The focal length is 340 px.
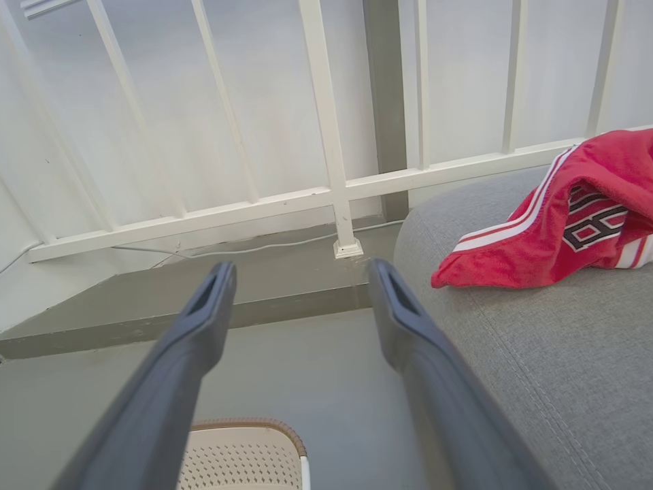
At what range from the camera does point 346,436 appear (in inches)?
21.43

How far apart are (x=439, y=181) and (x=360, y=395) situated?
1.646 ft

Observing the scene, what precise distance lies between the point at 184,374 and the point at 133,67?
3.389 ft

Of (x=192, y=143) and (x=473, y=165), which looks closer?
(x=473, y=165)

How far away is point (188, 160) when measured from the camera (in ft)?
3.185

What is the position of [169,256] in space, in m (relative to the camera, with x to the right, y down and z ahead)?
(-0.513, 0.039, 1.036)

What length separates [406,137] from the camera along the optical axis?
94.6 centimetres

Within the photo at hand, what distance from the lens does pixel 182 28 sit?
799 millimetres

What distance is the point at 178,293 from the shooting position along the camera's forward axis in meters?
0.848

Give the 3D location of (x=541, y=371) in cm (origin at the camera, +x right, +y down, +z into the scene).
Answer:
(15.7, 9.3, 25.8)

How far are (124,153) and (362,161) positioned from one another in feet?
2.373

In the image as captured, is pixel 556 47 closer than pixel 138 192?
Yes

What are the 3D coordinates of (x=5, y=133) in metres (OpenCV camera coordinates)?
(-0.783, -0.273, 0.707)

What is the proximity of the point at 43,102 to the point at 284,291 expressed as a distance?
68.9cm

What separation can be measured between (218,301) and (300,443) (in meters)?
0.394

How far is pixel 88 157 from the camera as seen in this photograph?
36.34 inches

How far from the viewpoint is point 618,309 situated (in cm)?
26.5

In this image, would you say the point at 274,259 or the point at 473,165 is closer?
the point at 473,165

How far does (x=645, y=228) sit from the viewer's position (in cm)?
26.8

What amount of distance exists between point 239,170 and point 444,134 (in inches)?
23.81

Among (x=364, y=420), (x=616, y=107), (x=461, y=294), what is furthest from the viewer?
(x=616, y=107)

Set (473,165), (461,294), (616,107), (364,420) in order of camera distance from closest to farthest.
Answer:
(461,294), (364,420), (473,165), (616,107)

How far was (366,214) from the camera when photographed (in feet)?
3.598
